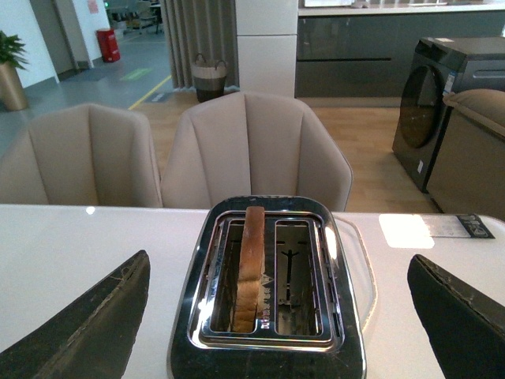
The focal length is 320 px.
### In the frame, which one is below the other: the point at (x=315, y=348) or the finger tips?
The point at (x=315, y=348).

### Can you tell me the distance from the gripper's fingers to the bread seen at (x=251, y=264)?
171 millimeters.

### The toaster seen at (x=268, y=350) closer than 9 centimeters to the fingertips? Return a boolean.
False

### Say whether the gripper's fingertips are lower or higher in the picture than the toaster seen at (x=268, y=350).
Higher.

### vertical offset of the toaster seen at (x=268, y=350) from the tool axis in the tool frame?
Down 146 millimeters.

